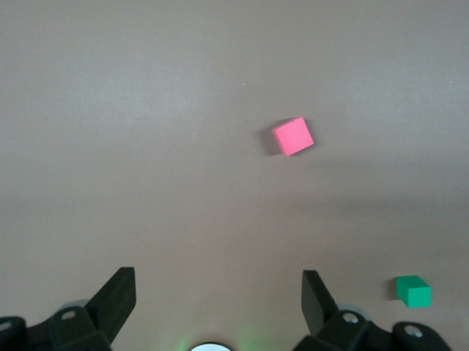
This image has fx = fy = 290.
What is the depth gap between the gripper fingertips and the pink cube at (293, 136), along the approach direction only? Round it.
Approximately 41cm.
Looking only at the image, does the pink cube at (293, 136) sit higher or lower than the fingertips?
The pink cube at (293, 136) is higher in the image.
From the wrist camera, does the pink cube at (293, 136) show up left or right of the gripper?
Right, no doubt.
